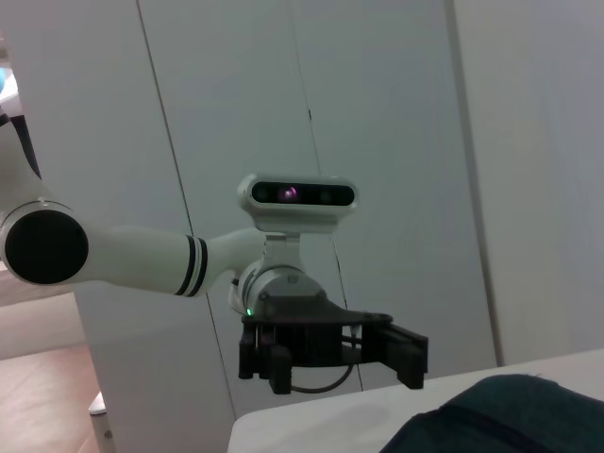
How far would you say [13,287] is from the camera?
4.954m

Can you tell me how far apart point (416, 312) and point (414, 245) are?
0.188 meters

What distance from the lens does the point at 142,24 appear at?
153.0cm

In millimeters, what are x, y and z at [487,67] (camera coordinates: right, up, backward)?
(386, 347, -1242)

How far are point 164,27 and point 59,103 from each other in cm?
35.2

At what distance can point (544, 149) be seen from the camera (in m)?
1.012

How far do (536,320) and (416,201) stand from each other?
0.460m

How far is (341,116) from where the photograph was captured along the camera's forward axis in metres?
1.535

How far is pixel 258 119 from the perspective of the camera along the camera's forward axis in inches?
61.20

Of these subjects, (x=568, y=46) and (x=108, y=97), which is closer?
(x=568, y=46)

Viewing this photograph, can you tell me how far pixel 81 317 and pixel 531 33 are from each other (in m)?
1.372

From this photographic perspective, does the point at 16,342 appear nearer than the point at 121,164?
No

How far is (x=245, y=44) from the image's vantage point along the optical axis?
5.008 feet

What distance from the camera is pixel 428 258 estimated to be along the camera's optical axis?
1.552 metres

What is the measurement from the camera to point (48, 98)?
5.124ft

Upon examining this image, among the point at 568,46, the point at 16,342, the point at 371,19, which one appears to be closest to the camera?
the point at 568,46

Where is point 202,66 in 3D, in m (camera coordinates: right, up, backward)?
(-0.284, 0.435, -1.540)
